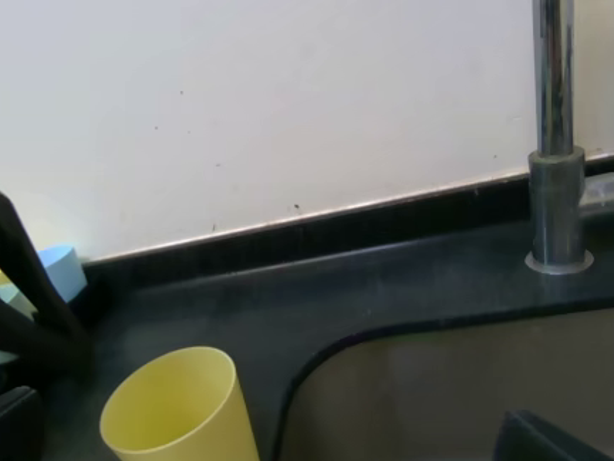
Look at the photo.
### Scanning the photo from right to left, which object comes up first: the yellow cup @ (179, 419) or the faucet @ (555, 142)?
the faucet

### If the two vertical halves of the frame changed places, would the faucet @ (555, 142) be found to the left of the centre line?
yes

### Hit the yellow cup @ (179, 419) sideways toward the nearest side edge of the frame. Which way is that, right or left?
left

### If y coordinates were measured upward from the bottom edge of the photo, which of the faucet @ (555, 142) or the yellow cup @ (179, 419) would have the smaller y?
the yellow cup

